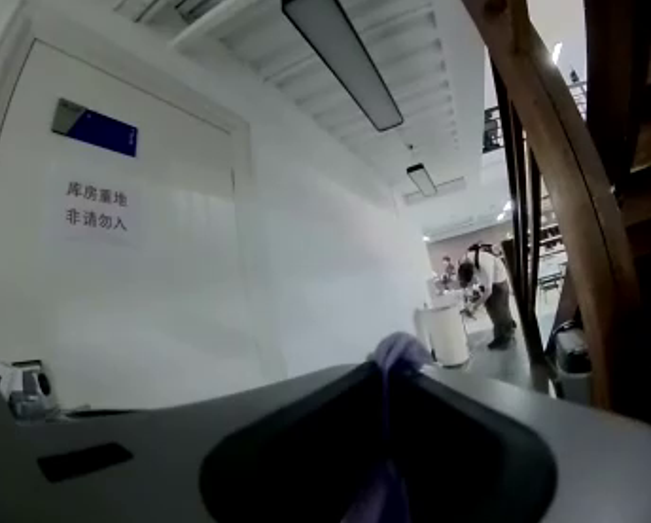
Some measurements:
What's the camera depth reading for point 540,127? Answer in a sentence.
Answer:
Point 540,127 appears at a camera distance of 62.4 centimetres.
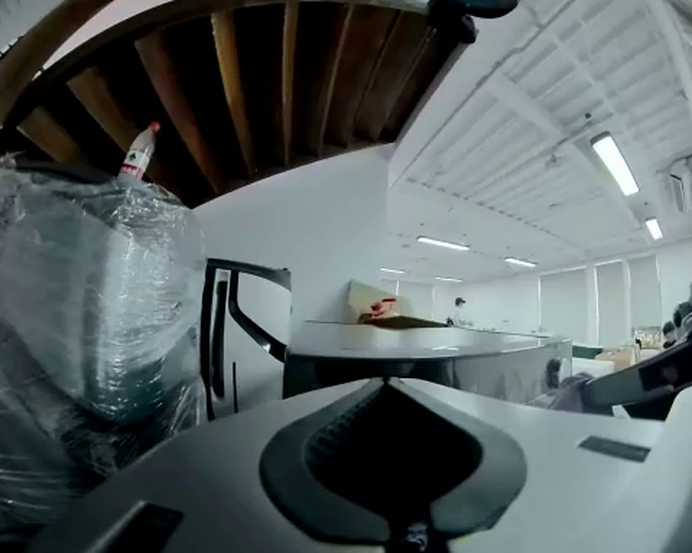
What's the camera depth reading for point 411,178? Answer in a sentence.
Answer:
Point 411,178 appears at a camera distance of 256.4 centimetres.
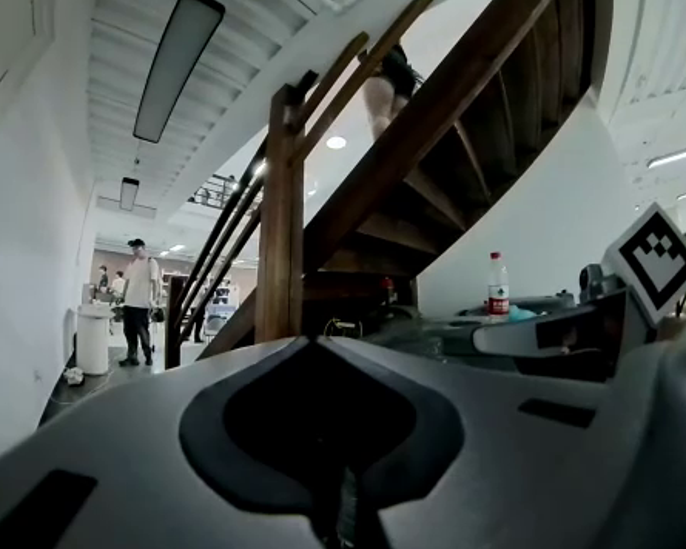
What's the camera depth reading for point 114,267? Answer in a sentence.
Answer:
Point 114,267 appears at a camera distance of 384.8 centimetres.
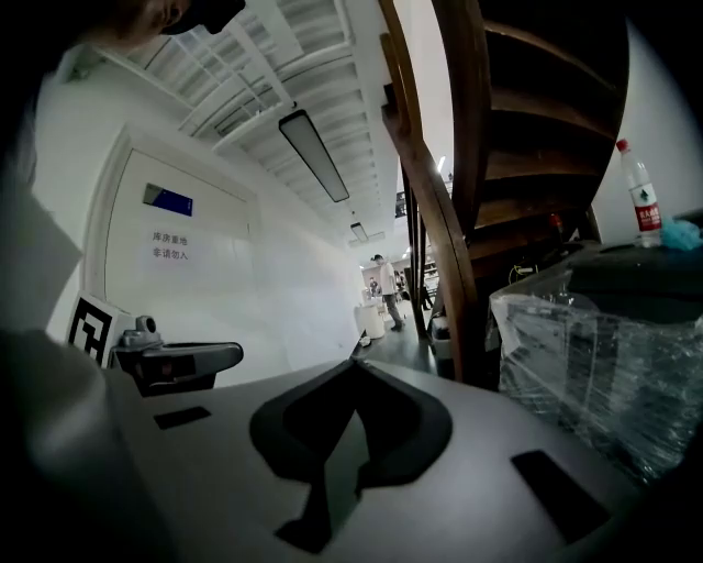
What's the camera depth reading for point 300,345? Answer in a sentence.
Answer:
Point 300,345 appears at a camera distance of 140.2 centimetres.
